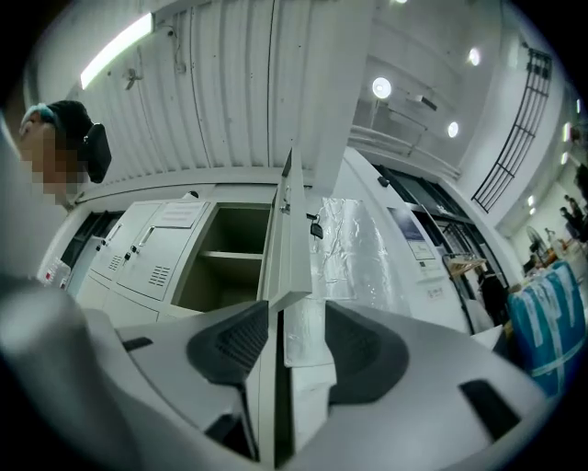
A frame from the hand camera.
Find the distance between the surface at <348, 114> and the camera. about 34.3 inches
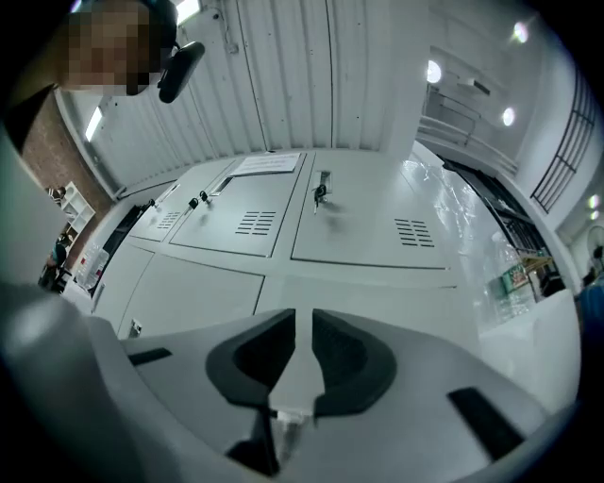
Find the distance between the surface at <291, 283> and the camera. about 7.3 inches
